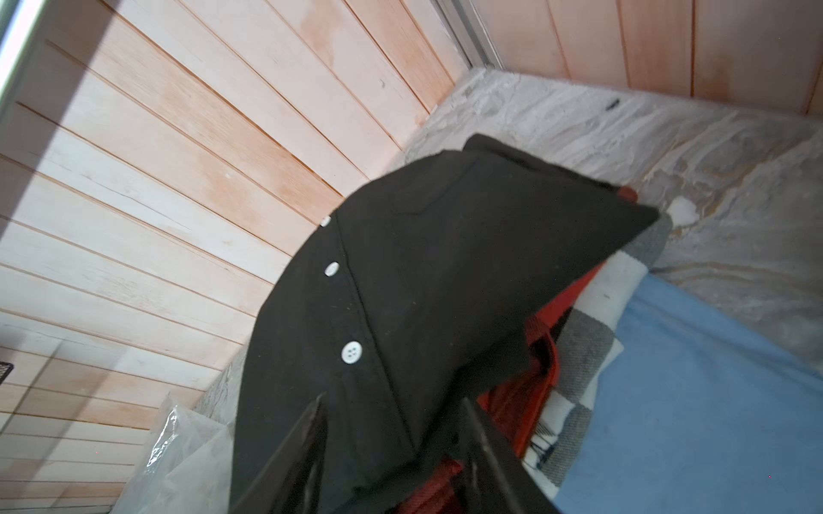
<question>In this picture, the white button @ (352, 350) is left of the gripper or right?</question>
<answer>left</answer>
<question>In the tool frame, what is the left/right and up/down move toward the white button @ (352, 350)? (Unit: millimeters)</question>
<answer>24 millimeters left and 26 millimeters down</answer>
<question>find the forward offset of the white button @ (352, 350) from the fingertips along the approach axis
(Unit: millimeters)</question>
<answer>approx. 55 millimeters</answer>
